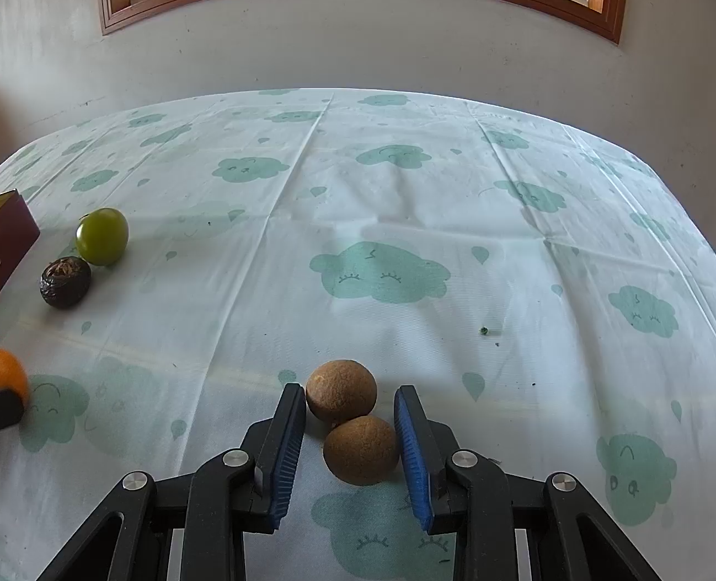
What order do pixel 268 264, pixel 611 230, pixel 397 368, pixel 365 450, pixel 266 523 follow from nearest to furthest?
pixel 266 523 → pixel 365 450 → pixel 397 368 → pixel 268 264 → pixel 611 230

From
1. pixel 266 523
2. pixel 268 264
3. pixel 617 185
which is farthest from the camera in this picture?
pixel 617 185

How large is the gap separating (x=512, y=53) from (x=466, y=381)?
2.790 ft

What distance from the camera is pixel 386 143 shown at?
283 mm

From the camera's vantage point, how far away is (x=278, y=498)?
69 millimetres

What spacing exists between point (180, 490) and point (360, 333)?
97 mm

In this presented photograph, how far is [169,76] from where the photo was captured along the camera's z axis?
29.99 inches

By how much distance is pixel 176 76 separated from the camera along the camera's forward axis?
76.4 cm

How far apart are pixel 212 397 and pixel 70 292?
11.5 cm

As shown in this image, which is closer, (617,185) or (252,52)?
(617,185)

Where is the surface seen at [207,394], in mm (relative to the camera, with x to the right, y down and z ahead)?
(-60, 41, 121)

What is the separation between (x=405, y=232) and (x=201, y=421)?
0.145 m

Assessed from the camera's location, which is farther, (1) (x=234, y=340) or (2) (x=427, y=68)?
(2) (x=427, y=68)

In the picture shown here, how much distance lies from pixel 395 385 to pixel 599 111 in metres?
0.969

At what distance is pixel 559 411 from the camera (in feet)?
0.392

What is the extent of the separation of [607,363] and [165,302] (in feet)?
0.744

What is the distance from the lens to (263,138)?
0.290 metres

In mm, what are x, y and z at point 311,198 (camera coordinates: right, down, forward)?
(-30, -61, 217)

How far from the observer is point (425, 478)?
70 mm

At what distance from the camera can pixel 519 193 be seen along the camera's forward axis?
0.779ft

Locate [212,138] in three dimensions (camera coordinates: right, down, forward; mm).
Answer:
(-145, -155, 296)

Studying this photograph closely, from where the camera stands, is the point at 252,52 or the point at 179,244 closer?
the point at 179,244

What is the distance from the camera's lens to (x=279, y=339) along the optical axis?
141mm
